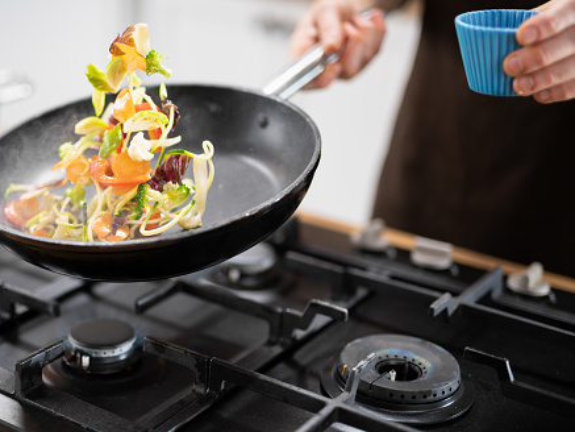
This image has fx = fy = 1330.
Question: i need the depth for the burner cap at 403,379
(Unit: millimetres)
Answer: 1006

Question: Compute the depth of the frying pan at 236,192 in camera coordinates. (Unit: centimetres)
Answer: 107.5

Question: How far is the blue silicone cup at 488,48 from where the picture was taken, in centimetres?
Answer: 96.6

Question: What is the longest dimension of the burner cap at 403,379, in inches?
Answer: 4.2

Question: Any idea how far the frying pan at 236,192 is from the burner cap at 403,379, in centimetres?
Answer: 20.3

